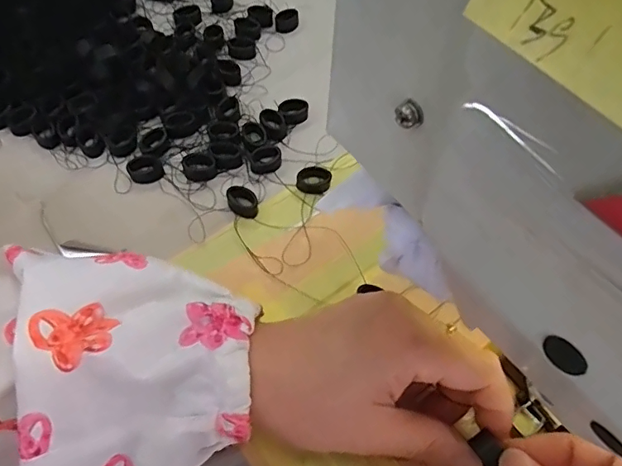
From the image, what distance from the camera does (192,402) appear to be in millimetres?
193

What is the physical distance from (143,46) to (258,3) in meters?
0.102

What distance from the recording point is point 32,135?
324 mm

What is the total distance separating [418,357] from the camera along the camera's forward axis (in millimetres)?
196

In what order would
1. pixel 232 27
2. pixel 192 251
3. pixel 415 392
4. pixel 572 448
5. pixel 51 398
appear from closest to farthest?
1. pixel 51 398
2. pixel 572 448
3. pixel 415 392
4. pixel 192 251
5. pixel 232 27

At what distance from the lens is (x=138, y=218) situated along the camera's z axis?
0.294m

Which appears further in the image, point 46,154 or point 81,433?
point 46,154

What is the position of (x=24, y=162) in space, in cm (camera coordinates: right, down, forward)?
(-17.9, -4.4, 31.5)

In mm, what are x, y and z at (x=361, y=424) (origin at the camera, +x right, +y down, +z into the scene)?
(21, 79, 207)

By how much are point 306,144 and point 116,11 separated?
7.79 inches

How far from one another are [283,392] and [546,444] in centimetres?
10.9

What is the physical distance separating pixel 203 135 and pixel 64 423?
194 millimetres

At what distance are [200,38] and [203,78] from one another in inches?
2.04

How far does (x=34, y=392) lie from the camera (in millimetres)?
178

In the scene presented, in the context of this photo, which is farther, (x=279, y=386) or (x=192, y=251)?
(x=192, y=251)

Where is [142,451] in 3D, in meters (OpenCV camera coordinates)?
(-0.066, 0.086, 0.198)

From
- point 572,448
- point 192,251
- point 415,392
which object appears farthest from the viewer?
point 192,251

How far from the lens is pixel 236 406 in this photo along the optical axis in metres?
0.197

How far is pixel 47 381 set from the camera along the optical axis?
0.587 ft

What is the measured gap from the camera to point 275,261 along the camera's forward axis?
284 millimetres

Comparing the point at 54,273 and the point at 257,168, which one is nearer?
the point at 54,273

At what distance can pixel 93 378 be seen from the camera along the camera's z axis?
18.2 cm

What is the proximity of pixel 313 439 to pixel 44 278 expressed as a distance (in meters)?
0.126
